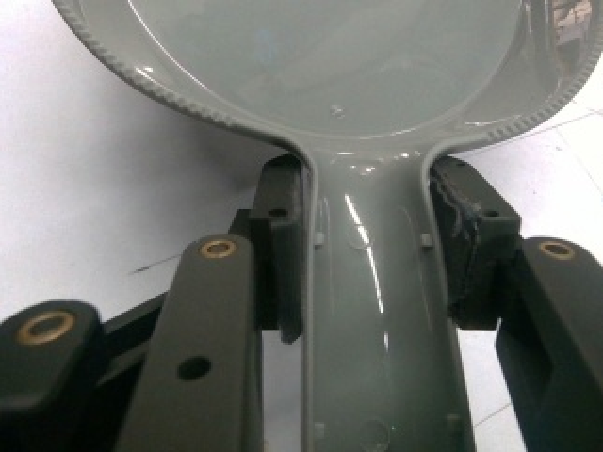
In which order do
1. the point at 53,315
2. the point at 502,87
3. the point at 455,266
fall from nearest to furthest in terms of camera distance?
the point at 53,315, the point at 455,266, the point at 502,87

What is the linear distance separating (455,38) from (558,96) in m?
0.051

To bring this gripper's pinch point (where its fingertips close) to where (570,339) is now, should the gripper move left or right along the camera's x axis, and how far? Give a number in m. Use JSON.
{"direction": "right", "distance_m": 0.024}

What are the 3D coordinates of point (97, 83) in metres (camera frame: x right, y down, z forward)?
(-0.080, -0.056, 0.168)

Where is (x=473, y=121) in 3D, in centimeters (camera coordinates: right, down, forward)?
(5.4, -3.3, 12.3)

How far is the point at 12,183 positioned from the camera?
0.488 feet

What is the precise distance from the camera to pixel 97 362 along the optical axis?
63 millimetres

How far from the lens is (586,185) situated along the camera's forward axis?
17.7 centimetres

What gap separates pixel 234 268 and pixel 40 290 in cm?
9.4

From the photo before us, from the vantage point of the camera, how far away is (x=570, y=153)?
18.4 cm

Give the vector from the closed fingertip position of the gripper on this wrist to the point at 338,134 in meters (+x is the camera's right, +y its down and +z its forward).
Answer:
(-0.002, -0.025, 0.024)

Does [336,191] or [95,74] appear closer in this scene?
[336,191]

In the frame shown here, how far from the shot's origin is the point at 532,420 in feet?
0.224

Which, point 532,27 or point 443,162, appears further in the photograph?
point 532,27

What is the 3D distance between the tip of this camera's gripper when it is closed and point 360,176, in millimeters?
9

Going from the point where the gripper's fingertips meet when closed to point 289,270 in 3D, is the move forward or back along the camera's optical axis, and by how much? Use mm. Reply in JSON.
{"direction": "back", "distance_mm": 22}

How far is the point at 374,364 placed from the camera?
0.084m

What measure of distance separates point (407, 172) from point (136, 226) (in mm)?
96

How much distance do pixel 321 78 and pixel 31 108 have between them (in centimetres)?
10.9

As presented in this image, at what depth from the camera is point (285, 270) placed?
0.084 metres

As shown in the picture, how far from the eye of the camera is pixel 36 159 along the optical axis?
153 millimetres

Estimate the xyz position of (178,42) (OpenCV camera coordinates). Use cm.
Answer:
(-3.9, -5.8, 13.4)

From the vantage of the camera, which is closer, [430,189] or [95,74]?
[430,189]

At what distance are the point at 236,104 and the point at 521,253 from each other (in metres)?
0.096

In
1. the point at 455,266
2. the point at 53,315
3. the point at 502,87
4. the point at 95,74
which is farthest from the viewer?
the point at 95,74

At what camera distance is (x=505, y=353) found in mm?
80

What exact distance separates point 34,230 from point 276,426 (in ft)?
0.334
